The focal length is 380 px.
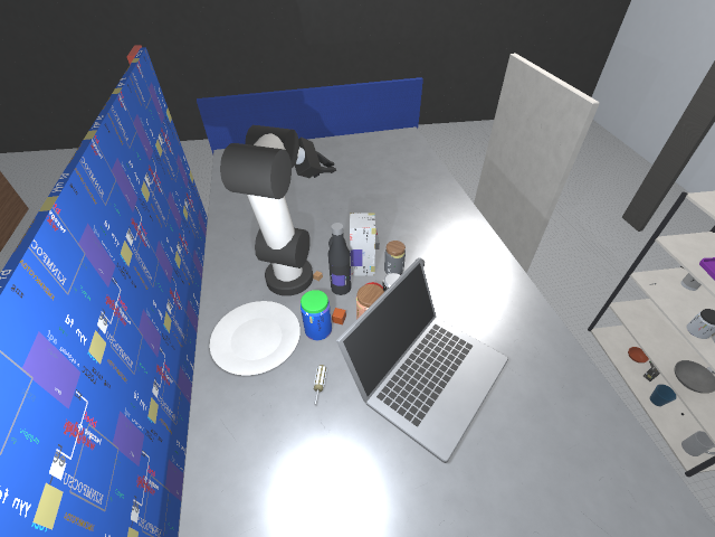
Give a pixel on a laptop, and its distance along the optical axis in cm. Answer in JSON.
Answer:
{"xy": [419, 365], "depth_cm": 93.0}

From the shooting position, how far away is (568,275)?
2401 mm

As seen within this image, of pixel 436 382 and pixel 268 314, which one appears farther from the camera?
pixel 268 314

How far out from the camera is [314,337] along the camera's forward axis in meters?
0.983

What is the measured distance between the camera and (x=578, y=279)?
2.379 m

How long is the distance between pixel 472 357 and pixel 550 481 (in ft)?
0.962

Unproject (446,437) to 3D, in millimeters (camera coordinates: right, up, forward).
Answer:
(188, -358, 806)

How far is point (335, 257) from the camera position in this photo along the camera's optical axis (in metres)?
1.009

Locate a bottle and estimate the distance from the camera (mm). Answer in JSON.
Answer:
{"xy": [339, 262], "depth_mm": 1016}

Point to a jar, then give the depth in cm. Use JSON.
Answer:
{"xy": [394, 257], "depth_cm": 110.0}

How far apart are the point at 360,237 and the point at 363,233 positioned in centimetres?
1.8

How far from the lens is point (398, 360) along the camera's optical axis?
3.060 feet

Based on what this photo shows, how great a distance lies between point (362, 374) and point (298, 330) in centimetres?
24.1

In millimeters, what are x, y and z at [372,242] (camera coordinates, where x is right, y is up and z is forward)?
(42, 74, 1067)

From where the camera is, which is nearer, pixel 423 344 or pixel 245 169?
pixel 245 169

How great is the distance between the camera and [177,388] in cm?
118.1

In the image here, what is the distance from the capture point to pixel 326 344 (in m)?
0.991

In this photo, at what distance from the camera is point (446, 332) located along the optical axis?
3.270 ft

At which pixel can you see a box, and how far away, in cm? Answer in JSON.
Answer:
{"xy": [362, 244], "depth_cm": 107.3}

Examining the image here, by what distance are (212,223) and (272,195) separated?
0.634 m
